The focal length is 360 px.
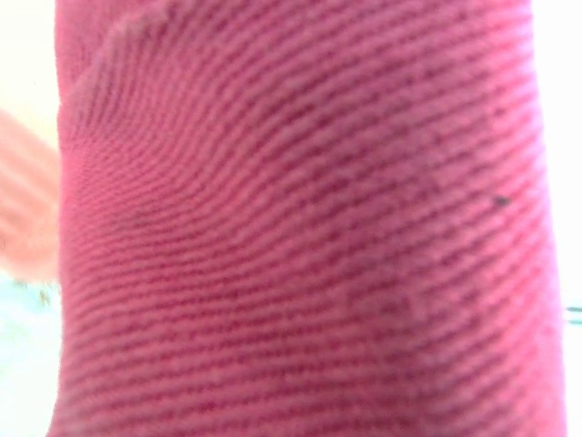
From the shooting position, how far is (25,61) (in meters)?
0.200

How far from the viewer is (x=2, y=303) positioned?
0.183m

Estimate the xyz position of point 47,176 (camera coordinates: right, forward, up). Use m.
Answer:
(-0.142, 0.203, 0.025)

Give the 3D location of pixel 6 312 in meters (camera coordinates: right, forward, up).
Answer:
(-0.150, 0.184, -0.048)

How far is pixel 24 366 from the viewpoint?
0.187 m

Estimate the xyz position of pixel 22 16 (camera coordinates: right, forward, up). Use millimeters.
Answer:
(-155, 201, 115)

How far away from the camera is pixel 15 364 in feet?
0.605

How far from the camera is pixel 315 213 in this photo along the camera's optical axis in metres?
0.060

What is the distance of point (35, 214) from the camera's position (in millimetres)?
196

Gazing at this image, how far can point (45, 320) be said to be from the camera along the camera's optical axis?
0.196 m

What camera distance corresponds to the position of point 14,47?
197 millimetres

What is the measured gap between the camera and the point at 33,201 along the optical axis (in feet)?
0.645
